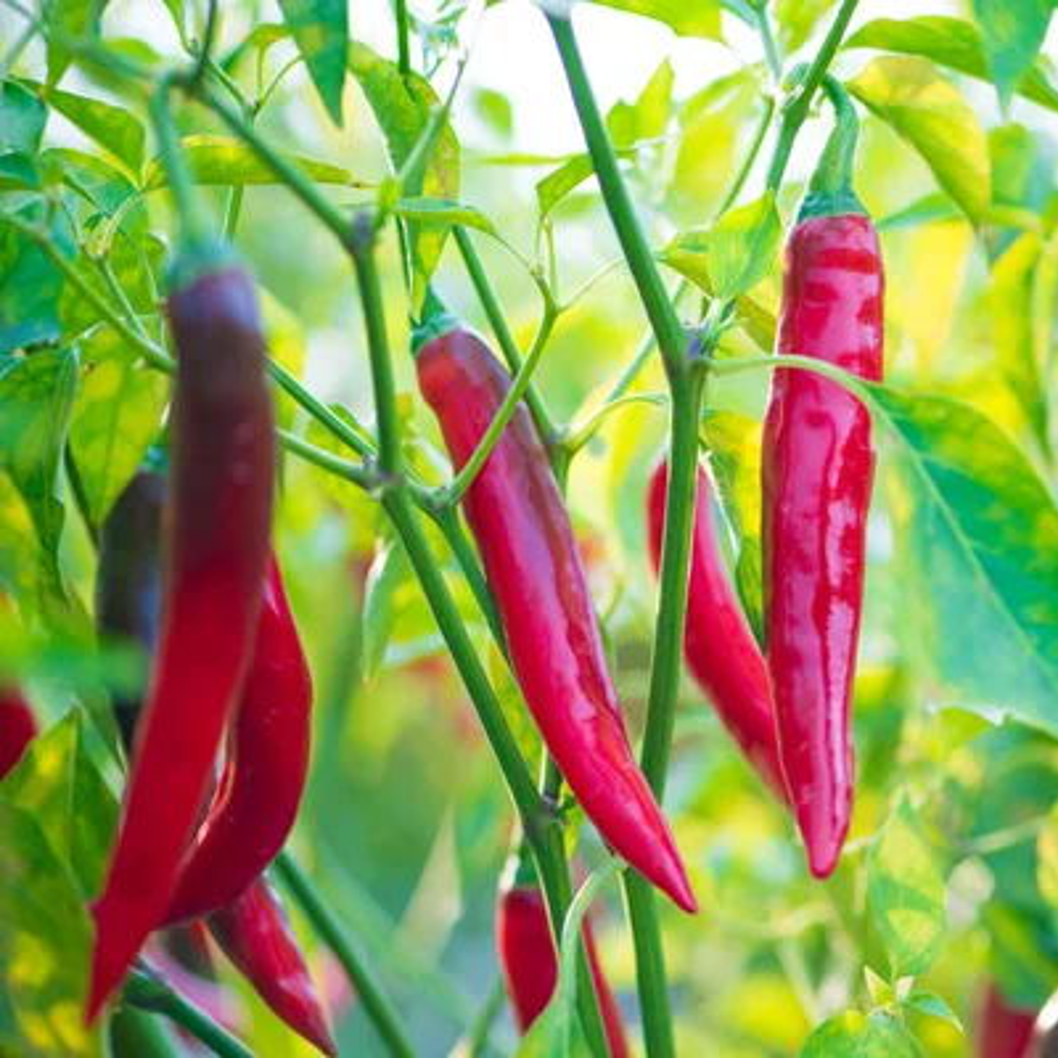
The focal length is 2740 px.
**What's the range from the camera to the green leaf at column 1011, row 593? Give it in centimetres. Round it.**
40 centimetres

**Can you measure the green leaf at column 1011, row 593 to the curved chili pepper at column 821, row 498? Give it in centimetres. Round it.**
6 centimetres

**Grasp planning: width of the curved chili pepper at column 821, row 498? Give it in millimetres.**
18 millimetres

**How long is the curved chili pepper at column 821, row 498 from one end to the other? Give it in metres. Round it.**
0.13 metres

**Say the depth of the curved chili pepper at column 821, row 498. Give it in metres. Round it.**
0.46 metres

